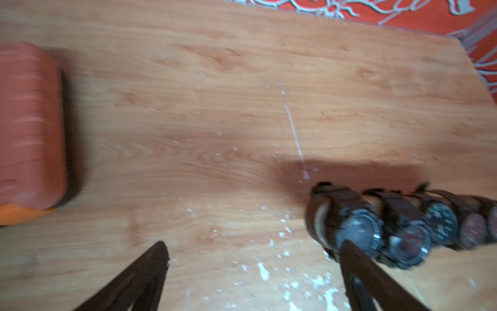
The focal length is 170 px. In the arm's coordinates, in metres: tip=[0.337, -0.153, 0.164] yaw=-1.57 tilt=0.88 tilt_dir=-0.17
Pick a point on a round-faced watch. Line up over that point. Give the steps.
Round-faced watch: at (340, 217)
Where the gripper would land: (229, 236)
Gap right in the image ≈ 0.091 m
Gap up in the image ≈ 0.018 m
Image right, in the arm's axes = (cos(yaw), sin(yaw)) = (cos(-1.57), sin(-1.57)) = (0.001, -1.000)
Image up, in the arm's axes = (-sin(yaw), cos(yaw)) = (1.000, 0.001)
Move = gap right · image right + gap up · image up = 0.091 · (0.001, -1.000) + 0.018 · (1.000, 0.001) = (0.018, -0.091) m
New position = tip + move = (0.337, -0.153) + (0.018, -0.091) = (0.355, -0.244) m
Length of the move = √(0.018² + (-0.091)²) = 0.093 m
Already lined up (within 0.02 m)? 0.093 ≥ 0.02, so no
